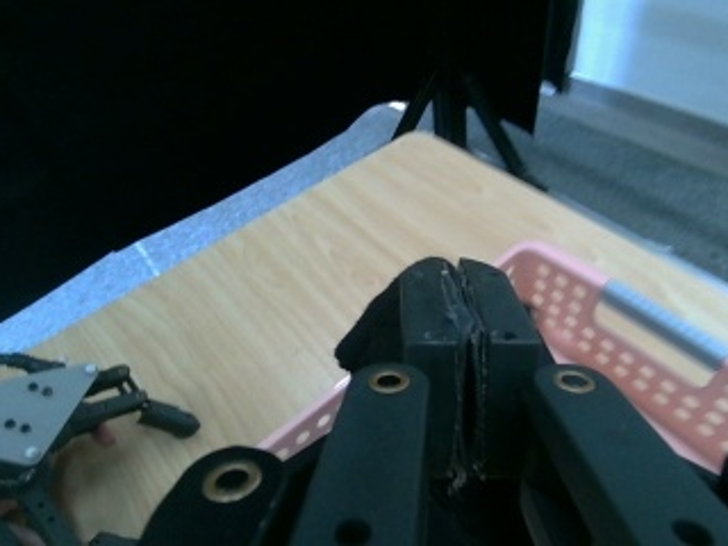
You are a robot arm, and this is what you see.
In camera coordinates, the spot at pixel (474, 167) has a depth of 54.5 cm.
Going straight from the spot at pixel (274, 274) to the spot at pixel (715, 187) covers 136.3 cm.
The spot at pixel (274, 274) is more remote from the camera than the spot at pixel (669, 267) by 8.0 cm.
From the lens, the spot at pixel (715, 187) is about 129.7 cm away.
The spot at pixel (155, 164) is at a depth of 125.0 cm.
